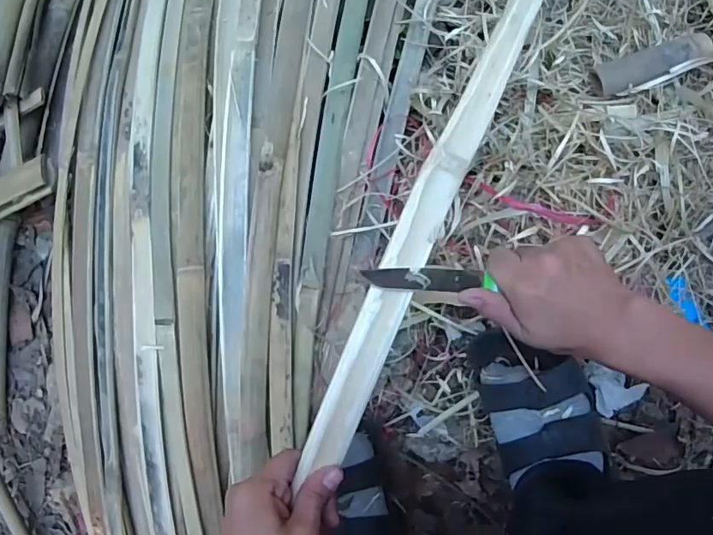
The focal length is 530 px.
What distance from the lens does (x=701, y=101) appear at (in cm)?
48.6

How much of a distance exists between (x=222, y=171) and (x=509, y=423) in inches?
15.41

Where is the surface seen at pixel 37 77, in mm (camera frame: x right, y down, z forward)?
(-505, -295, 678)

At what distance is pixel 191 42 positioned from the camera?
1.924 feet

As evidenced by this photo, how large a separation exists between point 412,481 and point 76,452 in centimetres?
43.0

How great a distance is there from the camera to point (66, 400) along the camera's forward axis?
59.2cm

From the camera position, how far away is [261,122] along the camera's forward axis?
57.4cm

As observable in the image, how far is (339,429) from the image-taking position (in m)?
0.36

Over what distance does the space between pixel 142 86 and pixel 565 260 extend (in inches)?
20.87

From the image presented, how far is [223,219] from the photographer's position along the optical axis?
1.814 ft

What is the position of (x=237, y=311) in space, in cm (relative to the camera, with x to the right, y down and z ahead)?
(-12.5, 4.5, 54.4)

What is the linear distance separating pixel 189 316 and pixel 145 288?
63 millimetres

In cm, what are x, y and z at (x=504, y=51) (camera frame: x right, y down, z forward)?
(11.4, -17.3, 38.3)

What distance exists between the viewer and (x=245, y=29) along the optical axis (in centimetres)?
55.7

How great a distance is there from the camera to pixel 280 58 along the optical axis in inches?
23.20

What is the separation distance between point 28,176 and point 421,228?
1.746 feet

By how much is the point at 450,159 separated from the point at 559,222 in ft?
0.62

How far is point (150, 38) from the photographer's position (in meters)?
0.60
